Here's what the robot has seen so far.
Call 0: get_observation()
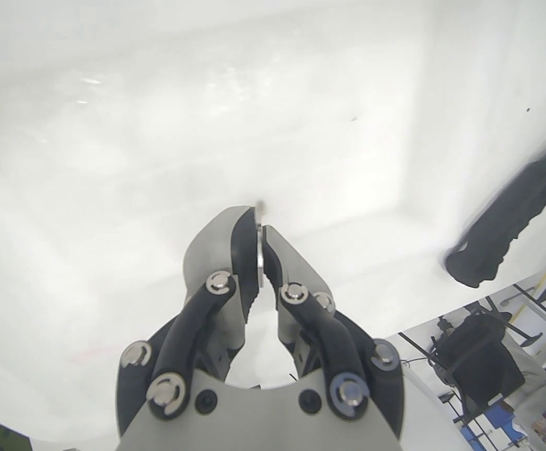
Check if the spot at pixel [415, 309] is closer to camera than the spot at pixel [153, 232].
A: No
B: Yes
A
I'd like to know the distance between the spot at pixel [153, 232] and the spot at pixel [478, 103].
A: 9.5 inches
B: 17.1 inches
A
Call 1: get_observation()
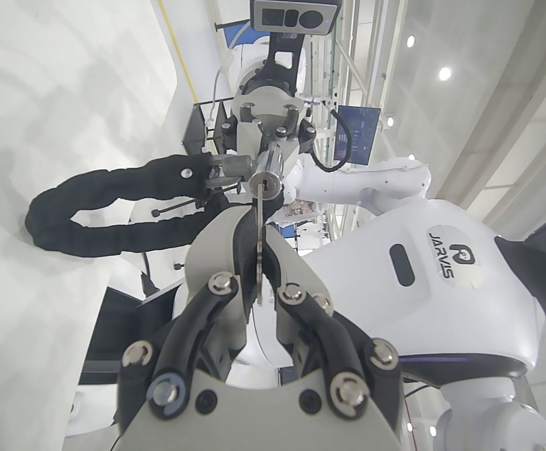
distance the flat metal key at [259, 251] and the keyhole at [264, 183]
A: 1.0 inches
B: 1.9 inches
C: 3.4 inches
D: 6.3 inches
B
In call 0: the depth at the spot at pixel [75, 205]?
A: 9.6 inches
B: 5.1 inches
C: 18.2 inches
B
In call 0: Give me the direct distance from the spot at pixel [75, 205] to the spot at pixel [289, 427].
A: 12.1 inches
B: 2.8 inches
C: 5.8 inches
C
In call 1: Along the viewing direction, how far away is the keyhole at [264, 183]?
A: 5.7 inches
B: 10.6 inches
A
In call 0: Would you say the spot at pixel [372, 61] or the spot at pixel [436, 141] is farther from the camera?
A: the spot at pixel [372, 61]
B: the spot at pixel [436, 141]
B
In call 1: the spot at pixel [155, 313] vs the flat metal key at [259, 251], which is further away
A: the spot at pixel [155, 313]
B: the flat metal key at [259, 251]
A
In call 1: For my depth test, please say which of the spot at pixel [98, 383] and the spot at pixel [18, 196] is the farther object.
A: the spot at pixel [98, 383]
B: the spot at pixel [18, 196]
A
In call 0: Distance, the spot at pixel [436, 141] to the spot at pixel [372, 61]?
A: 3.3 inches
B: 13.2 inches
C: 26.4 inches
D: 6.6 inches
A
